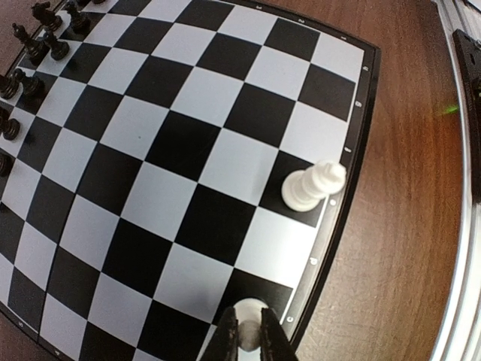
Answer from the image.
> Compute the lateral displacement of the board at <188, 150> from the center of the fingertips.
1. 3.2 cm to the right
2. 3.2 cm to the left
2.
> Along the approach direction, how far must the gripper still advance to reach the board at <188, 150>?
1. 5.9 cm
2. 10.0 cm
1.
